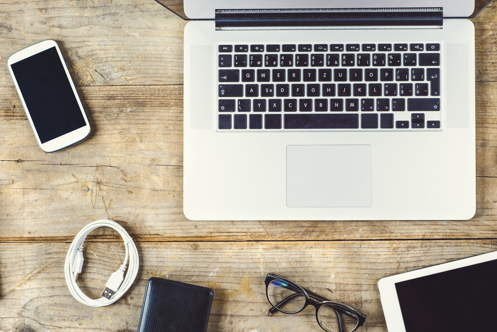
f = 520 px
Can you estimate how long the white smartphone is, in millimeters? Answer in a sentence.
Tip to tip, the white smartphone measures about 135 mm.
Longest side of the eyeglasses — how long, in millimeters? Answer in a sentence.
A ruler laid along the eyeglasses would read about 128 mm.
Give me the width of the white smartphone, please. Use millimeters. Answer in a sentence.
Width-wise, the white smartphone comes in at 70 mm.
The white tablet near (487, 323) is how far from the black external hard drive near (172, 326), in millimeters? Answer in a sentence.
Between the black external hard drive near (172, 326) and the white tablet near (487, 323), the distance is 380 mm.
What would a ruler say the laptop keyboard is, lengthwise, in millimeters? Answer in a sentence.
Tip to tip, the laptop keyboard measures about 273 mm.
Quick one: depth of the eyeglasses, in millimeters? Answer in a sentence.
The z-distance from the camera to the eyeglasses is 667 mm.
